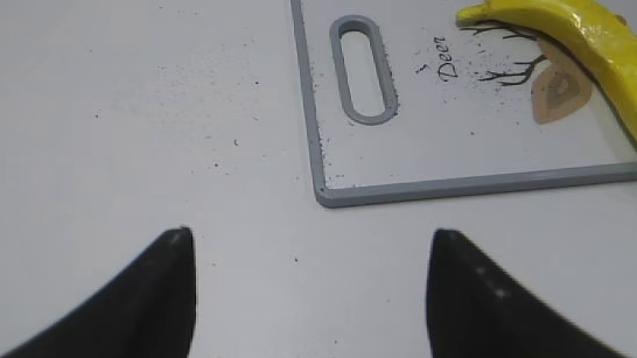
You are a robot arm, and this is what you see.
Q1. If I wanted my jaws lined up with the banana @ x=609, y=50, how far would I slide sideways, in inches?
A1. Right by 8.2 inches

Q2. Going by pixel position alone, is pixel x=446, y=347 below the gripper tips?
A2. Yes

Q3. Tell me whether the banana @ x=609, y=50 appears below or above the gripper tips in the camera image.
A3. Above

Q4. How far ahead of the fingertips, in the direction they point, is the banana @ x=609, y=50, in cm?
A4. ~28.8 centimetres

